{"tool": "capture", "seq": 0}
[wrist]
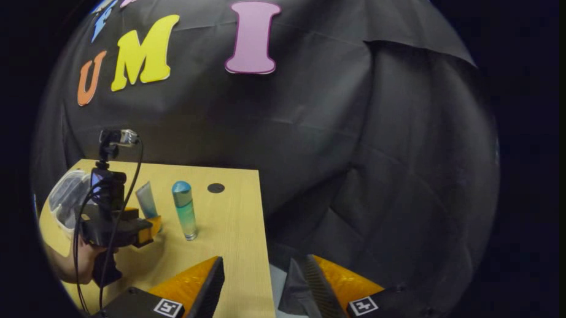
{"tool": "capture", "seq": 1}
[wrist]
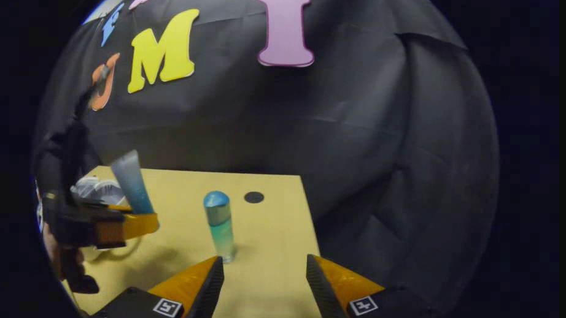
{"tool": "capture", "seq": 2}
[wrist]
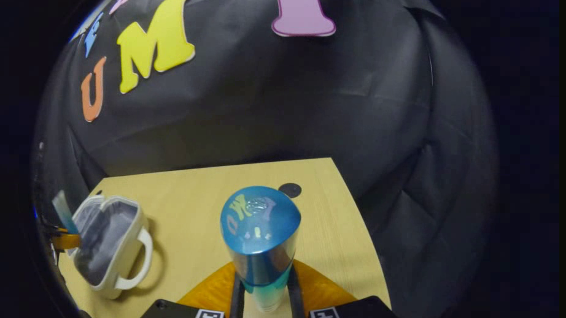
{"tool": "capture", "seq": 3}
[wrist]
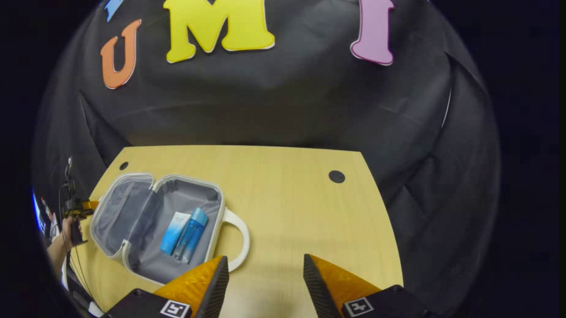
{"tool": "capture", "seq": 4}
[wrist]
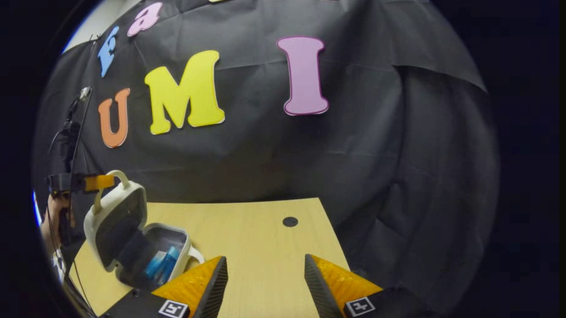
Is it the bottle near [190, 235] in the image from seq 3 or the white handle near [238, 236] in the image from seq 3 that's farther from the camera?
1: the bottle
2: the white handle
2
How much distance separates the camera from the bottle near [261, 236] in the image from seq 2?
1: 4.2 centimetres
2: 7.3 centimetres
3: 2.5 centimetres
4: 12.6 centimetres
2
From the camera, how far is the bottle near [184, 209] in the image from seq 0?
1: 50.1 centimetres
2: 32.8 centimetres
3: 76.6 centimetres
2
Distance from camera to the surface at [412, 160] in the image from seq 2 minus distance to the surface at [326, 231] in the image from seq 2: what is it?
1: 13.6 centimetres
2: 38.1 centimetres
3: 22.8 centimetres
2
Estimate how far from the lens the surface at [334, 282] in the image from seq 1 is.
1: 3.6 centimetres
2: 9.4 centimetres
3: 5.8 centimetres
2
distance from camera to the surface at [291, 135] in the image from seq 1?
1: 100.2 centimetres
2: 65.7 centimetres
2
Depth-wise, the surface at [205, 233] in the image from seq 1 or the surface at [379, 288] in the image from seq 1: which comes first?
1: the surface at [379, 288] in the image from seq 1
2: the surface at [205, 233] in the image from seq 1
1
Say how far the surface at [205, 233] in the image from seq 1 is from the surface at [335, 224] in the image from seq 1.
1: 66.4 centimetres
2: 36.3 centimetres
1
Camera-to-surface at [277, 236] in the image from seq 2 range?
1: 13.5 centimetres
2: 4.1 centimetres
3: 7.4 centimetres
3
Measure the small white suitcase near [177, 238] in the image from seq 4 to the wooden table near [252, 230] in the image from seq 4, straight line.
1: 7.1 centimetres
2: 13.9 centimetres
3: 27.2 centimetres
3
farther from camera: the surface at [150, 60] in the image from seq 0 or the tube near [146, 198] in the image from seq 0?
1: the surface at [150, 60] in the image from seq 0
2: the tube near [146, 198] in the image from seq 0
1
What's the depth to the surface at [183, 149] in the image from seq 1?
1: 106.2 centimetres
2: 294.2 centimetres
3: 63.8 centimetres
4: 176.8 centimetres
3
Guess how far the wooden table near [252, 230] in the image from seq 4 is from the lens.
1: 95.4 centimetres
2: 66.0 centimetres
2
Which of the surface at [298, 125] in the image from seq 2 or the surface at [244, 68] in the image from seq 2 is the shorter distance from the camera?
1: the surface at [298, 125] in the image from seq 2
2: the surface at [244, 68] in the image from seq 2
2
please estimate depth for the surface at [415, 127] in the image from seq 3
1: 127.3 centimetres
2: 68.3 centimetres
2
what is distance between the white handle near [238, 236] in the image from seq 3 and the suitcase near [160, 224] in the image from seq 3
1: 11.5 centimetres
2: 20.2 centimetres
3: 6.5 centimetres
2
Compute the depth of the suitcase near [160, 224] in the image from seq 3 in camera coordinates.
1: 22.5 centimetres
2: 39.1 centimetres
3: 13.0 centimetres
2
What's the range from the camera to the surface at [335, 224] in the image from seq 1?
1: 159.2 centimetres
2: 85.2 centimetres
2
